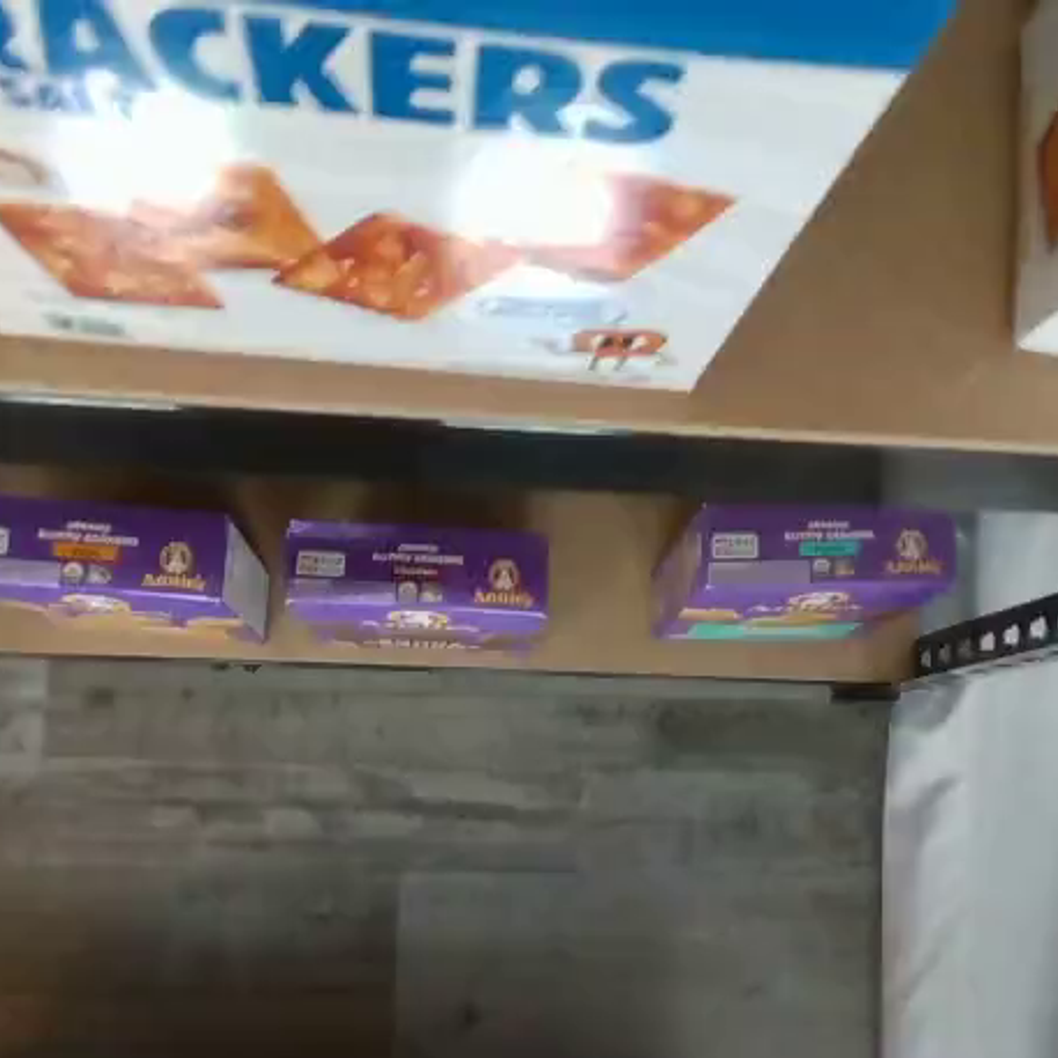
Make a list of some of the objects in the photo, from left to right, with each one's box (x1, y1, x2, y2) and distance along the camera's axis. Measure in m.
purple snack box: [287, 521, 549, 651], 0.734 m
purple snack box: [655, 505, 956, 639], 0.753 m

